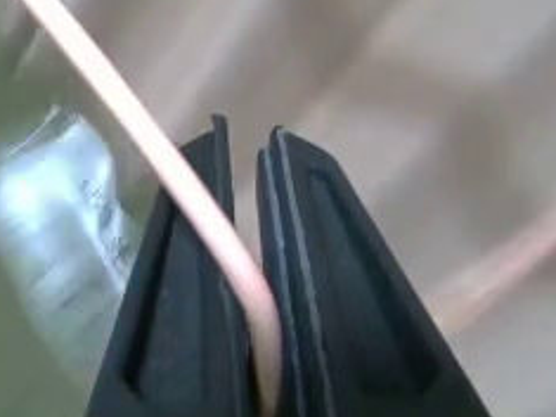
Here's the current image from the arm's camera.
- depth from camera for point x=147, y=65
Use millimeters.
- 693 mm
- Give me the depth of point x=464, y=188. Use millimeters.
- 618 mm
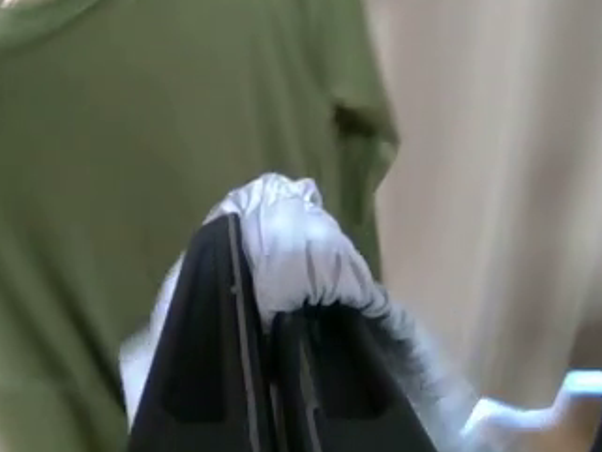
- depth from camera for point x=550, y=379
Use millimeters.
- 1028 mm
- Give me the depth of point x=576, y=199. Use millimeters.
- 846 mm
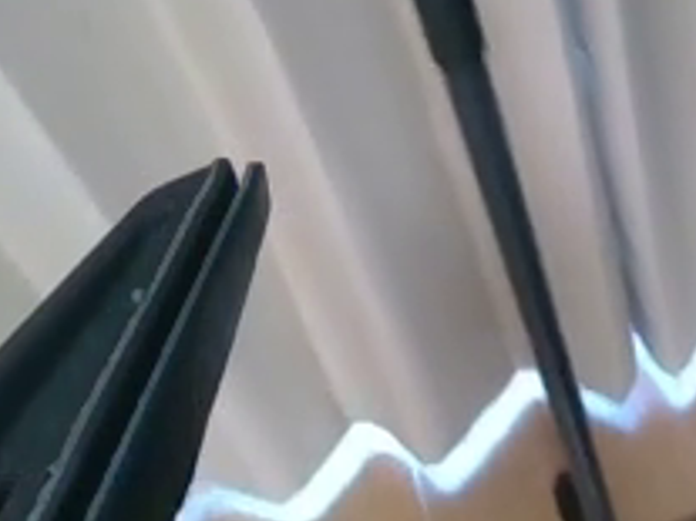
- depth from camera for point x=590, y=351
Use millimeters.
- 1014 mm
- Give me the depth of point x=512, y=502. Use millimeters.
- 1135 mm
